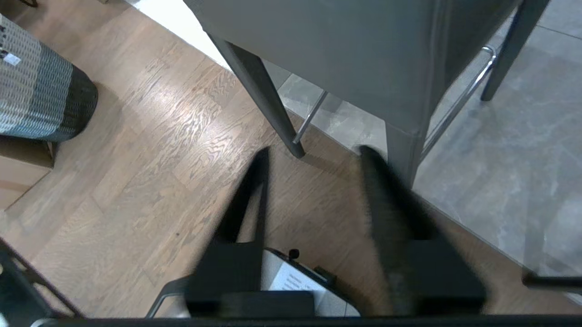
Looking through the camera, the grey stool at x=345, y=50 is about 23.1 cm away.
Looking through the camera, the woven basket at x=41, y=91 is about 111.8 cm away.
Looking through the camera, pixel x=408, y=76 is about 21.0 cm away.
